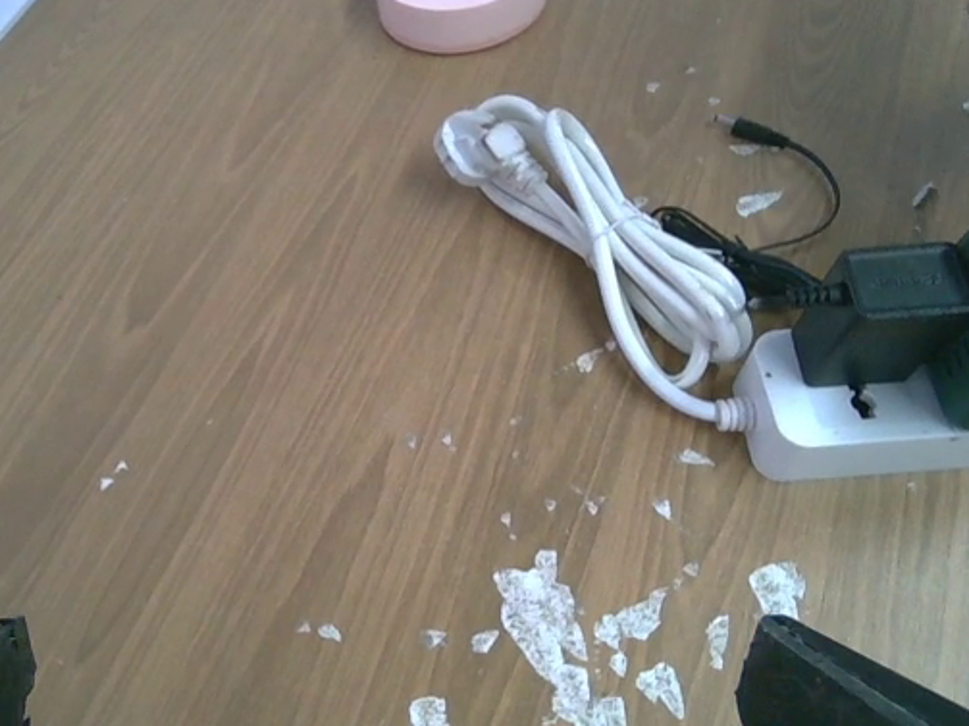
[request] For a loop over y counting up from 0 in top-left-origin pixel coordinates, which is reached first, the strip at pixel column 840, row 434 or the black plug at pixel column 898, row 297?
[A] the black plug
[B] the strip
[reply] [A]
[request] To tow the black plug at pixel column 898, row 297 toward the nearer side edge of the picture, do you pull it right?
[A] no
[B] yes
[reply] [B]
